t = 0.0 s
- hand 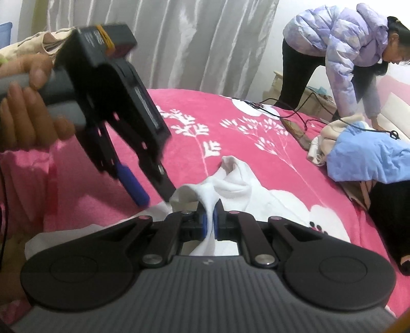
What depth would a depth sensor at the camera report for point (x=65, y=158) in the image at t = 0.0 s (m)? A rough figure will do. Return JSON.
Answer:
{"result_m": 0.21}
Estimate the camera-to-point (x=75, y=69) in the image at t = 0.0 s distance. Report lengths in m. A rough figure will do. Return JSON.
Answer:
{"result_m": 0.10}
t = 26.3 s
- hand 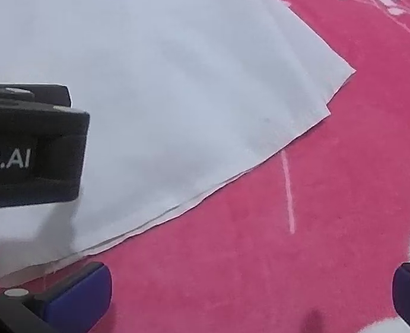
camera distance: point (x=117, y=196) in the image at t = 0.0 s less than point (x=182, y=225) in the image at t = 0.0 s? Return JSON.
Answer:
{"result": false}
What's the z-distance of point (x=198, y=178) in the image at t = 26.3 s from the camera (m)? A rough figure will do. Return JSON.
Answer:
{"result_m": 0.23}
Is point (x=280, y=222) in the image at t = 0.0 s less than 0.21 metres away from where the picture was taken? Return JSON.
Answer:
{"result": true}
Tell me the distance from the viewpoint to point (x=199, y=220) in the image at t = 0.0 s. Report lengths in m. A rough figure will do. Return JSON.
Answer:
{"result_m": 0.10}
